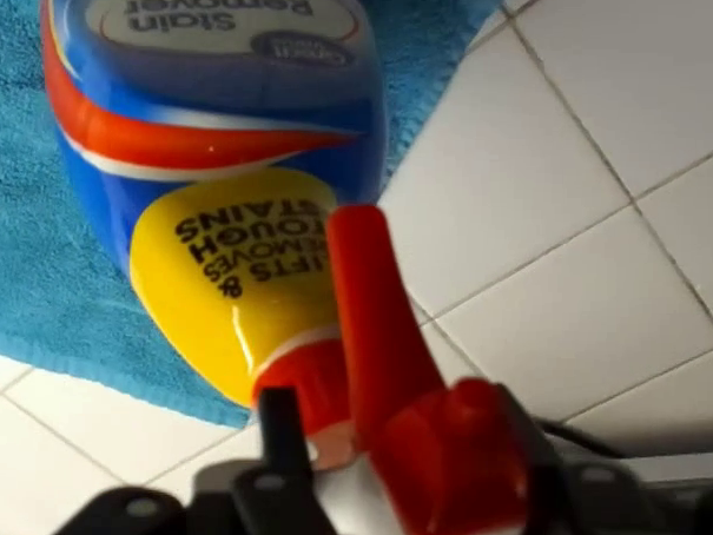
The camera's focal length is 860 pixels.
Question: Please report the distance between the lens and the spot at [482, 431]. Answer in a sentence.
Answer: That's 13.9 cm.

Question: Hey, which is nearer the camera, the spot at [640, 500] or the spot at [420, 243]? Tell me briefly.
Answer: Closer: the spot at [640, 500]

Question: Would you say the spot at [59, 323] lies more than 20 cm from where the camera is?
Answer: yes

